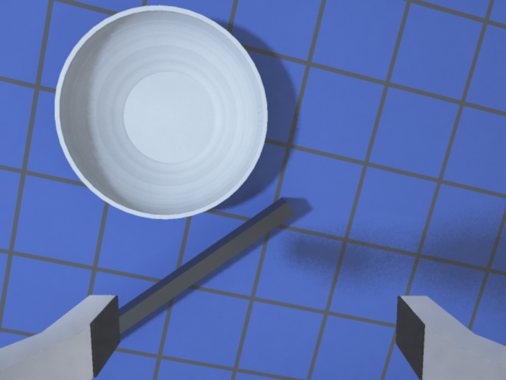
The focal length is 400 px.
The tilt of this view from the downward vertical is 9 degrees.
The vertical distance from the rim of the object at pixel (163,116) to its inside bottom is 2.3 cm.
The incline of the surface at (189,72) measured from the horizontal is 27 degrees.
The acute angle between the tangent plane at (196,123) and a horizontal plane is 0 degrees.
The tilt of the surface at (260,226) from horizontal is 1 degree.
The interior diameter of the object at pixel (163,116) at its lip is 9.7 cm.
